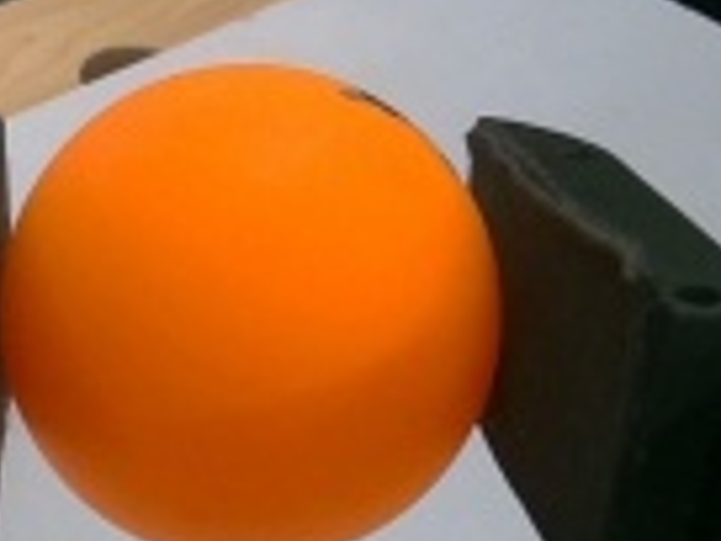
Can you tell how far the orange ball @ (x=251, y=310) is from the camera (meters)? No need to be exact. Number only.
0.09
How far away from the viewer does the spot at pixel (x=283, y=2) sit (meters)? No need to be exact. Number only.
0.56
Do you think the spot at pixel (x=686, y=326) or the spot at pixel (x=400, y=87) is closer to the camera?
spot at pixel (x=686, y=326)
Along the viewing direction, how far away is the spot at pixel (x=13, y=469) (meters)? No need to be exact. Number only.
0.33
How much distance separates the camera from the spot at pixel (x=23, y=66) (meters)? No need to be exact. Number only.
0.52
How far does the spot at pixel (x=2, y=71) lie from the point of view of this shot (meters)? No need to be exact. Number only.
0.52
